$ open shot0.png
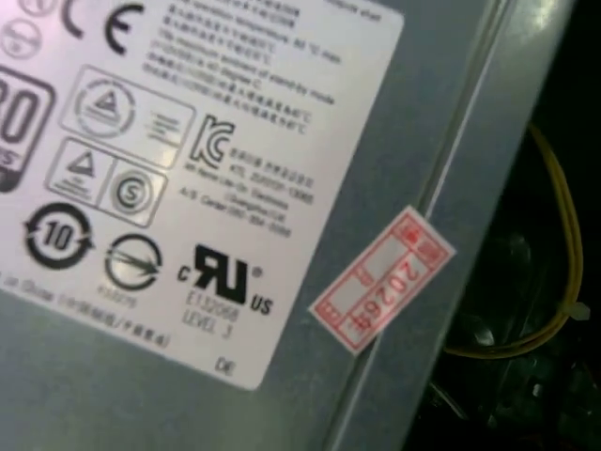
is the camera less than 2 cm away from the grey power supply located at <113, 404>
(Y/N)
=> N
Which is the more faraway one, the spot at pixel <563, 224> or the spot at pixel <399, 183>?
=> the spot at pixel <563, 224>
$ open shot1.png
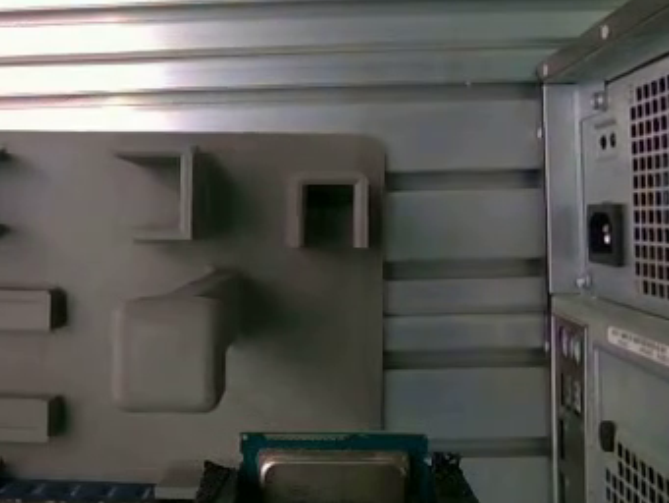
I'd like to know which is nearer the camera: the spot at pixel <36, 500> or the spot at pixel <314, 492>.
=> the spot at pixel <314, 492>
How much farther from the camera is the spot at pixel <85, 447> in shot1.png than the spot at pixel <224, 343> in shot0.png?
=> 30.8 cm
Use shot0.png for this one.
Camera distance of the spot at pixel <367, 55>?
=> 4.0 cm
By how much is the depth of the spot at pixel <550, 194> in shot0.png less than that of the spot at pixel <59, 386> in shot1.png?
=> 17.4 cm
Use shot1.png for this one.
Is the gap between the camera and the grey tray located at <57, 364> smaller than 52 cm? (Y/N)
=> Y
